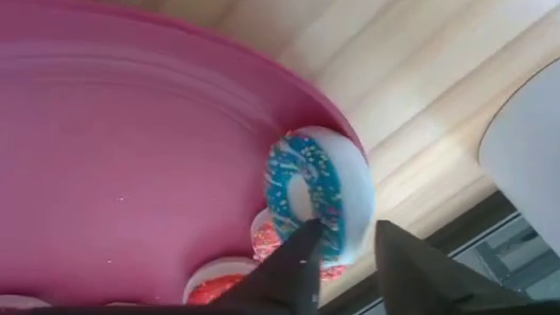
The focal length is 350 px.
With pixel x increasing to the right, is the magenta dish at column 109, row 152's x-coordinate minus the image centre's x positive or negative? negative
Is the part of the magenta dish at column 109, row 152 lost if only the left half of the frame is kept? no
